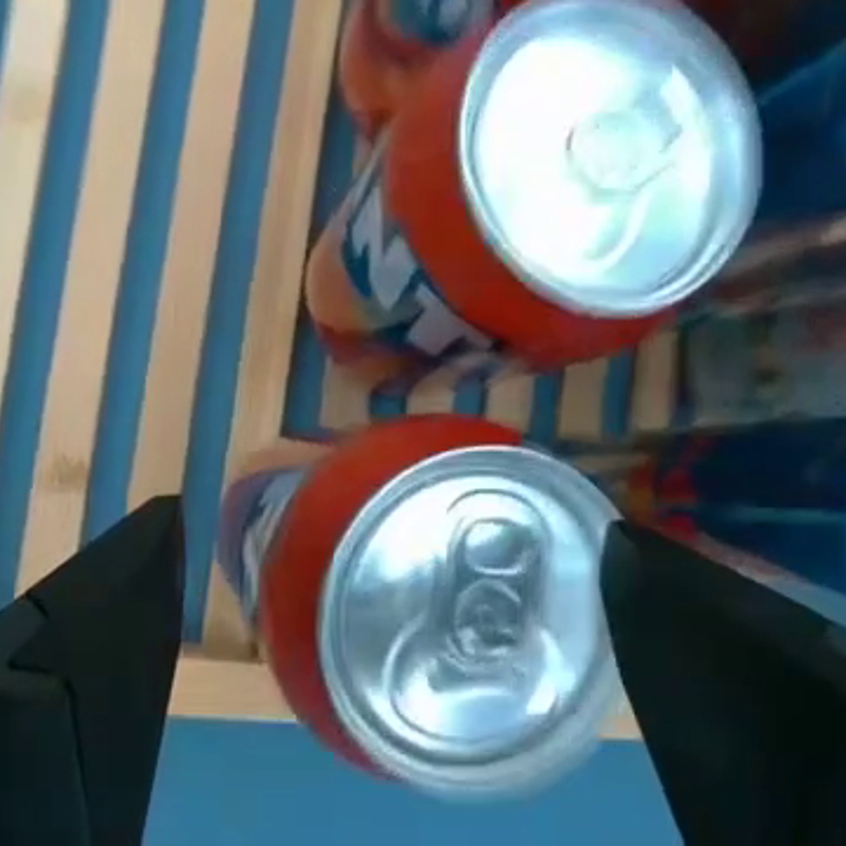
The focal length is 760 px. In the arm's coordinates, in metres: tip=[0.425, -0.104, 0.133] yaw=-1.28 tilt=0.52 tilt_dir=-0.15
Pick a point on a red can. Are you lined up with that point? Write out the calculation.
Red can: pixel (457, 605)
Spot straight below the gripper: (416, 553)
Offset right in the image ~ 0.005 m
Offset up in the image ~ -0.007 m
Image right, in the arm's axes = (cos(yaw), sin(yaw)) = (cos(-1.28), sin(-1.28)) = (0.287, -0.958)
Image up, in the arm's axes = (-sin(yaw), cos(yaw)) = (0.958, 0.287)
Move = offset right * image right + offset up * image up = 0.005 * (0.287, -0.958) + (-0.007) * (0.958, 0.287) = (-0.005, -0.007) m
New position = tip + move = (0.425, -0.104) + (-0.005, -0.007) = (0.420, -0.111) m
Length of the move = sqrt((-0.005)**2 + (-0.007)**2) = 0.009 m
Lined up (within 0.02 m)? 0.009 < 0.02, so yes
